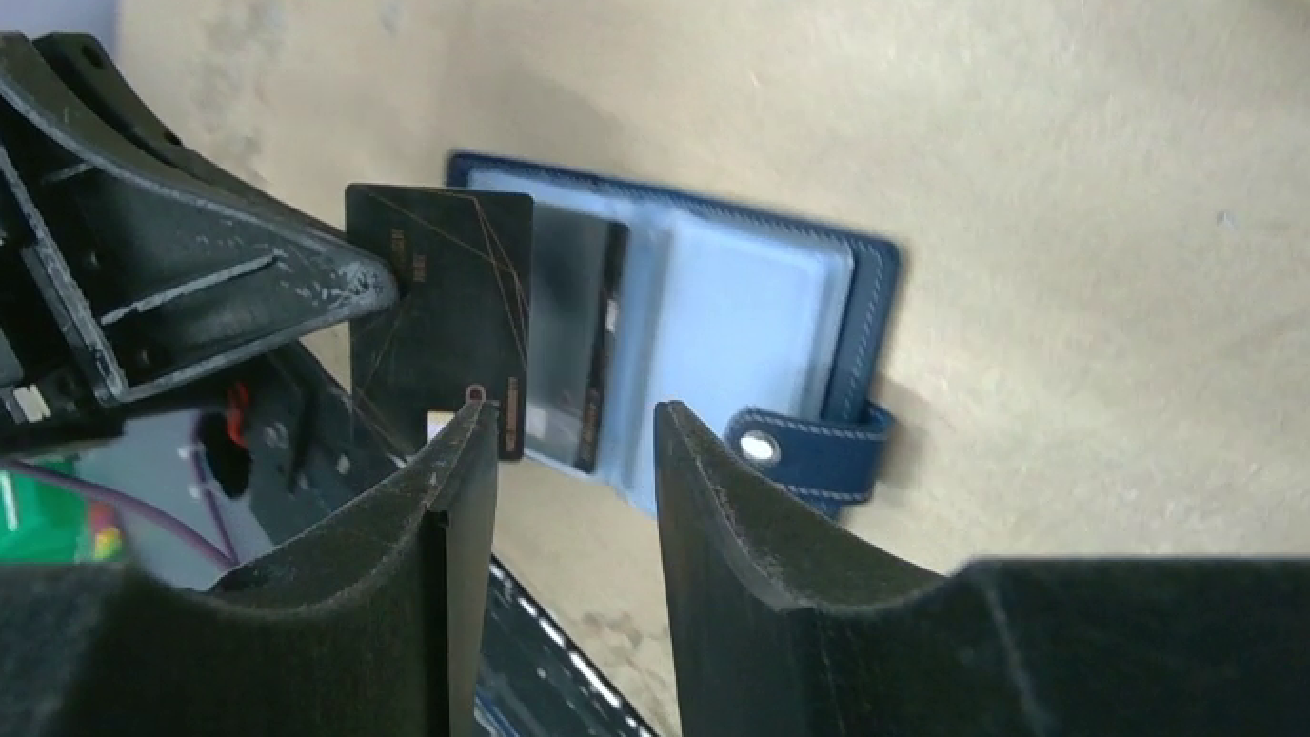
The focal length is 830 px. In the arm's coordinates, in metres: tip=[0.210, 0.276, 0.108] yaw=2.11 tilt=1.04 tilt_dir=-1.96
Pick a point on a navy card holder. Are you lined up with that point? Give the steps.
Navy card holder: pixel (749, 290)
Going straight down, the gripper lands at: (822, 359)
Offset right in the image ≈ -0.022 m
Offset up in the image ≈ 0.017 m
Image right, in the arm's axes = (cos(yaw), sin(yaw)) = (cos(2.11), sin(2.11)) = (-0.513, 0.858)
Image up, in the arm's axes = (-sin(yaw), cos(yaw)) = (-0.858, -0.513)
Move = offset right × image right + offset up × image up = -0.022 × (-0.513, 0.858) + 0.017 × (-0.858, -0.513) = (-0.003, -0.028) m
New position = tip + move = (0.210, 0.276) + (-0.003, -0.028) = (0.207, 0.248) m
Distance to move = √((-0.003)² + (-0.028)²) = 0.028 m
Lined up (within 0.02 m)? 0.028 ≥ 0.02, so no
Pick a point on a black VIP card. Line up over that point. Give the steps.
Black VIP card: pixel (440, 347)
Going straight down, the gripper lands at: (822, 359)
Offset right in the image ≈ -0.097 m
Offset up in the image ≈ -0.002 m
Image right, in the arm's axes = (cos(yaw), sin(yaw)) = (cos(2.11), sin(2.11)) = (-0.513, 0.858)
Image up, in the arm's axes = (-sin(yaw), cos(yaw)) = (-0.858, -0.513)
Move = offset right × image right + offset up × image up = -0.097 × (-0.513, 0.858) + (-0.002) × (-0.858, -0.513) = (0.051, -0.082) m
New position = tip + move = (0.210, 0.276) + (0.051, -0.082) = (0.261, 0.194) m
Distance to move = √(0.051² + (-0.082)²) = 0.097 m
Lined up before the move (within 0.02 m)? 0.097 ≥ 0.02, so no
